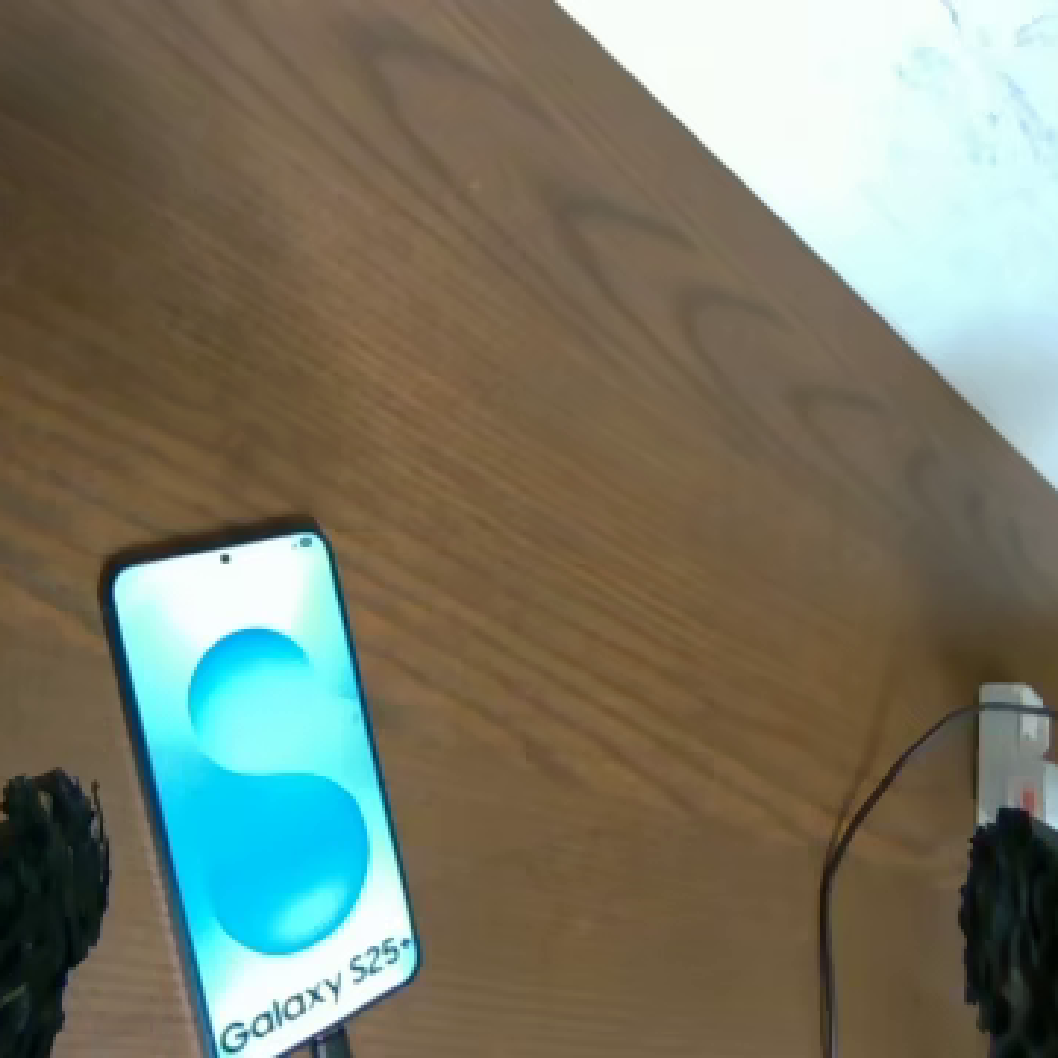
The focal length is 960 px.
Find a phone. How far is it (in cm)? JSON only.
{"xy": [221, 603], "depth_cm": 29.5}
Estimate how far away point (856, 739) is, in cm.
54.7
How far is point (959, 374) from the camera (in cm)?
69.6
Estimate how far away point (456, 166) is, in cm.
39.9
